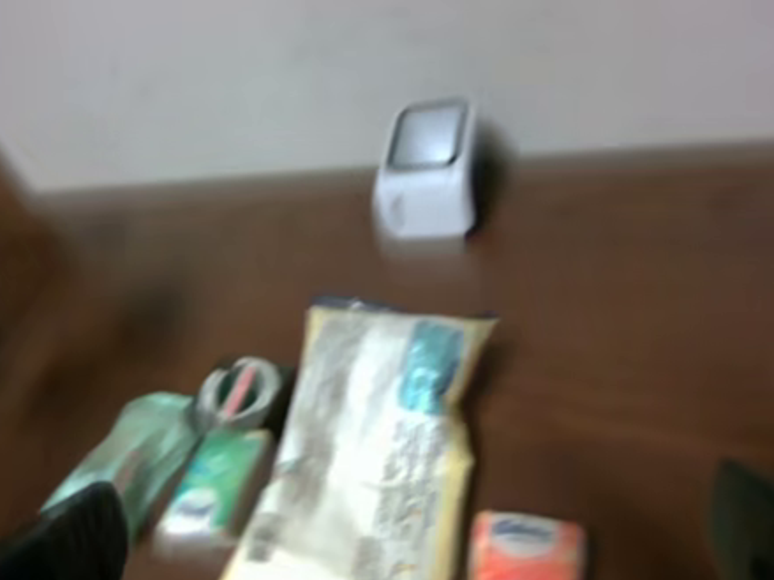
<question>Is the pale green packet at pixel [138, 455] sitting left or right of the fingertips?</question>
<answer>My answer: left.</answer>
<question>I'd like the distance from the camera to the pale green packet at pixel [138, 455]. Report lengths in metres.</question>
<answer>0.402 meters or so.</answer>
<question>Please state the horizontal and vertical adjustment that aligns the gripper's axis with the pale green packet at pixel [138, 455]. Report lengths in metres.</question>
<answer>Go 0.188 meters to the left and 0.186 meters down.</answer>
